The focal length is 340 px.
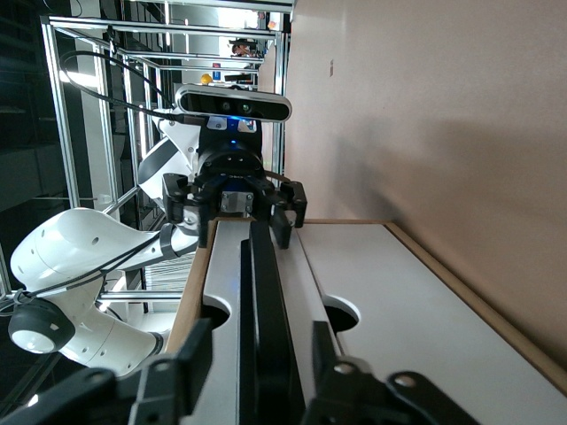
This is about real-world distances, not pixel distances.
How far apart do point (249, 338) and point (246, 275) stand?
65 mm

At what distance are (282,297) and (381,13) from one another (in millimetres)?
396

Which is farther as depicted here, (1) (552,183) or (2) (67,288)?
(2) (67,288)

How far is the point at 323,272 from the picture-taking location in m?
0.261

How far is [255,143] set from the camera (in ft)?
1.148

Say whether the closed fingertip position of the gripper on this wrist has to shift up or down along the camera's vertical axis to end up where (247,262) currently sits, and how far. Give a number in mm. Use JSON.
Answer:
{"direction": "up", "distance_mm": 24}

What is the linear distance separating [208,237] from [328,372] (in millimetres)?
213

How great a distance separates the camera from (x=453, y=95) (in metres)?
0.270

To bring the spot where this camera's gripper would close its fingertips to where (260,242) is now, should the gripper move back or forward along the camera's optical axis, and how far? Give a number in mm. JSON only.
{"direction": "forward", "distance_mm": 58}

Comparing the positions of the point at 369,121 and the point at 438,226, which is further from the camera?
the point at 369,121

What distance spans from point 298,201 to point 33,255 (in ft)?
1.375

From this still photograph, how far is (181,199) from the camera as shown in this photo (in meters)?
0.318

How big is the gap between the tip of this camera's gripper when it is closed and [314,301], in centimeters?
6.2

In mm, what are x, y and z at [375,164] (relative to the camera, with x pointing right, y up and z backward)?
(113, 63, -432)

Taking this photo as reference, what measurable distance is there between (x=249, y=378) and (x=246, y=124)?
250mm

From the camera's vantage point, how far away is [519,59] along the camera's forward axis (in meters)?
0.205

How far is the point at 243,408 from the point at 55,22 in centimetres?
206.9

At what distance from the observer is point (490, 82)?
23.0 centimetres

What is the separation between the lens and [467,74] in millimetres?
253

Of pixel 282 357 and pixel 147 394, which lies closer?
pixel 147 394

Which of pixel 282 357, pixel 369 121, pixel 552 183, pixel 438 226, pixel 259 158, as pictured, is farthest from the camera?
pixel 369 121

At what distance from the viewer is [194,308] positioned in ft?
0.681

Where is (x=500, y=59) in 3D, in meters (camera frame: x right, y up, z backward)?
(0.140, 0.100, -0.220)

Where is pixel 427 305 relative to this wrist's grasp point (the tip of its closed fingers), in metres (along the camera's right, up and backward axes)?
(0.103, 0.000, -0.058)

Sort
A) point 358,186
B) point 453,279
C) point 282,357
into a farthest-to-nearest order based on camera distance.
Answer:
point 358,186
point 453,279
point 282,357

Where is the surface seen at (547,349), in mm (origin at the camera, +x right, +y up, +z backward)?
(143, -74, -185)

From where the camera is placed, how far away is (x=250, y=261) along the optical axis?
25.1 cm
